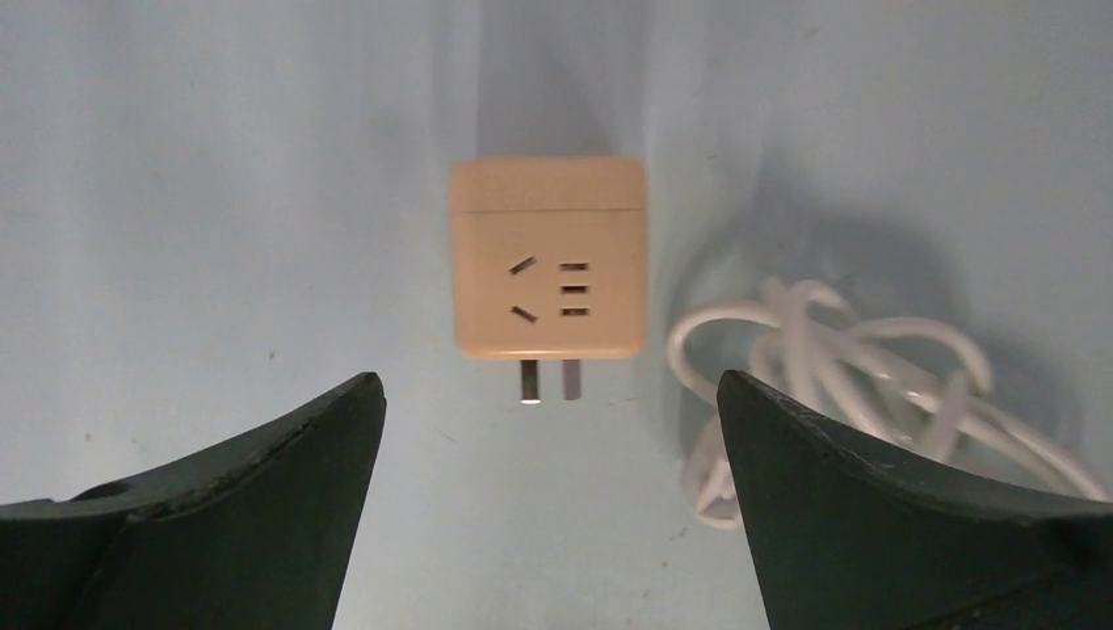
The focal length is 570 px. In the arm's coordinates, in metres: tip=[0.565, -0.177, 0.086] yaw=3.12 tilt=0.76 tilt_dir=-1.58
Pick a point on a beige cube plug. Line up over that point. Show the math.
Beige cube plug: at (549, 260)
Spot straight below the gripper: (552, 369)
Offset right in the picture ≈ -0.001 m
Offset up in the picture ≈ 0.032 m
Picture right, in the arm's axes = (cos(yaw), sin(yaw)) = (cos(3.12), sin(3.12)) = (-1.000, 0.022)
Picture up, in the arm's axes = (-sin(yaw), cos(yaw)) = (-0.022, -1.000)
Move = offset right · picture right + offset up · picture up = -0.001 · (-1.000, 0.022) + 0.032 · (-0.022, -1.000) = (0.000, -0.032) m
New position = tip + move = (0.565, -0.177) + (0.000, -0.032) = (0.565, -0.209) m
Length of the move = √(0.000² + (-0.032)²) = 0.032 m
Already lined up (within 0.02 m)? 0.032 ≥ 0.02, so no
